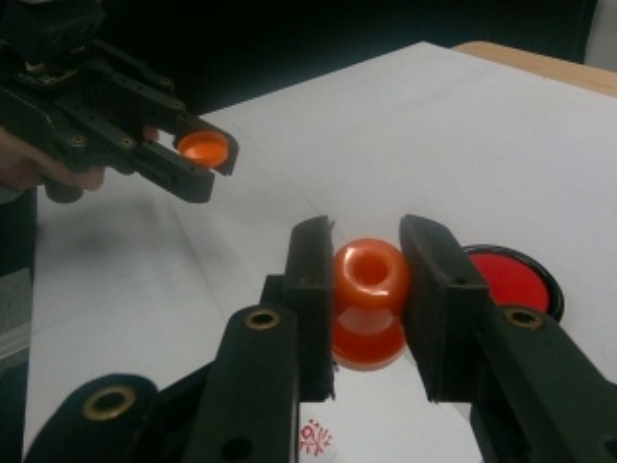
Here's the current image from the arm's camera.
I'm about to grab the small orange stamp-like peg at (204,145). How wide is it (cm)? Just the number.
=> 2.7
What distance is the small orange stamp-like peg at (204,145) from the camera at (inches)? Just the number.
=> 9.3
